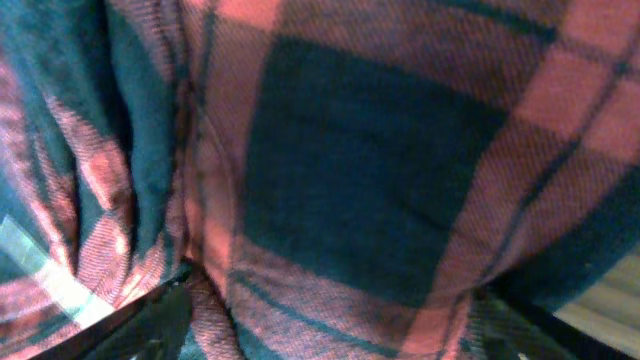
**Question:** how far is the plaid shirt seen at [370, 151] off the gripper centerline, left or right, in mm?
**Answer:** 12 to the right

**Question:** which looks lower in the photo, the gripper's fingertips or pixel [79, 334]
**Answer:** pixel [79, 334]

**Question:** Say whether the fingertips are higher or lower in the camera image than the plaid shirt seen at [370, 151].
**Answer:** lower

